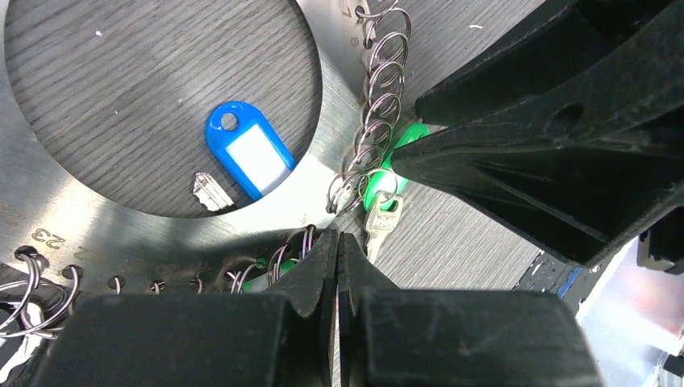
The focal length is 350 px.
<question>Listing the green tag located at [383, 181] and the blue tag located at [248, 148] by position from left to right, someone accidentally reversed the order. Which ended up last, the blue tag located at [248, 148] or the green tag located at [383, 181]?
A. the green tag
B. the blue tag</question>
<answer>B. the blue tag</answer>
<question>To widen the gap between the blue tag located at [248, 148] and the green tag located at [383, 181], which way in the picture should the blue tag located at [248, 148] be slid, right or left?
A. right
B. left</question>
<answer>B. left</answer>
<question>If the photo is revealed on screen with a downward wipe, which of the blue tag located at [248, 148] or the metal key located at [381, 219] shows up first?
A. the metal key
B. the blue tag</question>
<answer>B. the blue tag</answer>
